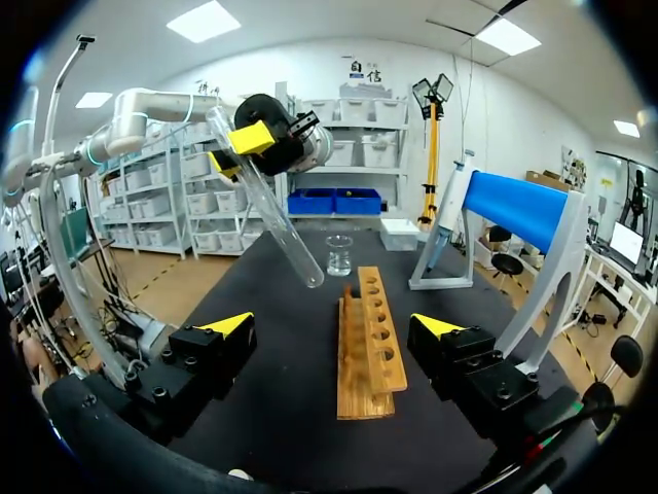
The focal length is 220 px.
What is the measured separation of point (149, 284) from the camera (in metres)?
1.654

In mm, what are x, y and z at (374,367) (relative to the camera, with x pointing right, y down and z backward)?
(40, 124, -182)

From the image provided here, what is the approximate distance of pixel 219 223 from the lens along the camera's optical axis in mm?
2364

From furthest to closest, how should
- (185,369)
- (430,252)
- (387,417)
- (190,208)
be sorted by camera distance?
(190,208), (430,252), (387,417), (185,369)

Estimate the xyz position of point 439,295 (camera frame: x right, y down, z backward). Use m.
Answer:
(0.230, 0.120, -0.420)

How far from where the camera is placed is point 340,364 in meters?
0.264

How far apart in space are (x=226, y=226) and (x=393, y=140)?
1.949 meters

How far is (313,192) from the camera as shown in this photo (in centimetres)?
226.0

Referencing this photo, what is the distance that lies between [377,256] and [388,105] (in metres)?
1.626

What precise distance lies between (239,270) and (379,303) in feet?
1.329

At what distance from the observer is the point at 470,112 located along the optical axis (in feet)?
6.394

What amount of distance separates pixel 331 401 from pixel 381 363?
0.327 feet

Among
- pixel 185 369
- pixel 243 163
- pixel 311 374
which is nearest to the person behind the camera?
pixel 185 369

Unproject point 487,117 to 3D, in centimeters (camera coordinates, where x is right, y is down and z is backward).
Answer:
(200.0, -158.6, -193.5)

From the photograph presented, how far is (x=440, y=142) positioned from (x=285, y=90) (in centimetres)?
178.7

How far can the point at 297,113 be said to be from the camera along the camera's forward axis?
1.942 meters

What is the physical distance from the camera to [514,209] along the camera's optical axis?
0.650 ft

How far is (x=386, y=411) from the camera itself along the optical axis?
187 mm

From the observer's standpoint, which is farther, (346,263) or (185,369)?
(346,263)

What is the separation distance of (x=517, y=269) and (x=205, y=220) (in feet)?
10.965

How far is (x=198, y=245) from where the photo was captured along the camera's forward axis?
85.16 inches

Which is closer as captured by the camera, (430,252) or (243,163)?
(243,163)

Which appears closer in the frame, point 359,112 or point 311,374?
point 311,374
